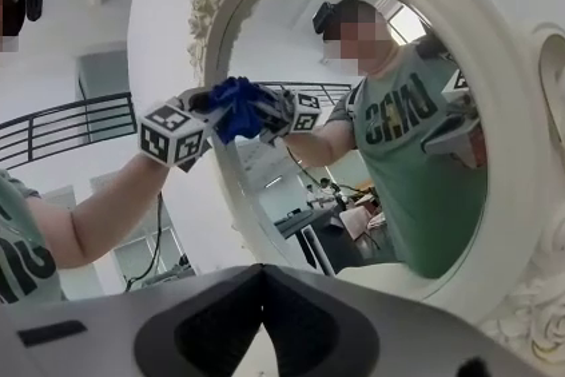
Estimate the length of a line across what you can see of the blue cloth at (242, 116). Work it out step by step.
Real span ≈ 12.8 cm
Endpoints: (230, 77), (250, 138)
Apparent span = √((250 - 230)² + (138 - 77)²) = 64 px
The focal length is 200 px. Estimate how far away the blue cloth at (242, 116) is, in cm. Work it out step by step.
Depth = focal length × real span / apparent span = 200 × 12.8 / 64 = 40.0 cm
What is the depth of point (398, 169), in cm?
48.8
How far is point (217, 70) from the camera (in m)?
0.407
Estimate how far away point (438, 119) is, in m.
0.376
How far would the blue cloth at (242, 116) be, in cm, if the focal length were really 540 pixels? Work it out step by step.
Depth = focal length × real span / apparent span = 540 × 12.8 / 64 = 108.0 cm
